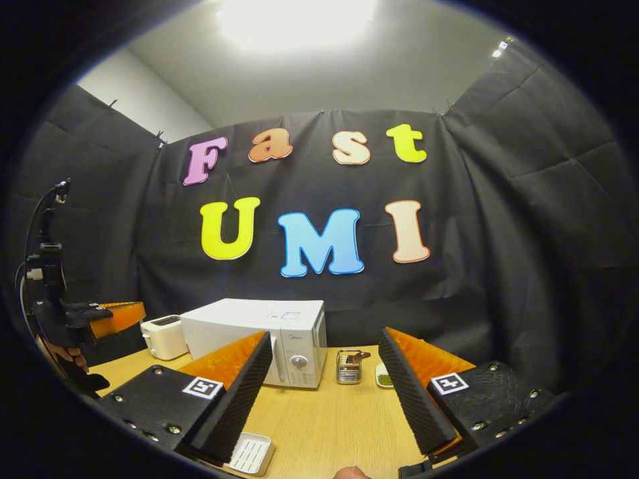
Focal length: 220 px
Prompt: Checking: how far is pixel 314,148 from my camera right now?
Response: It's roughly 0.951 meters from the lens.

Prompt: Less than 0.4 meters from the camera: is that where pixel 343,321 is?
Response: no

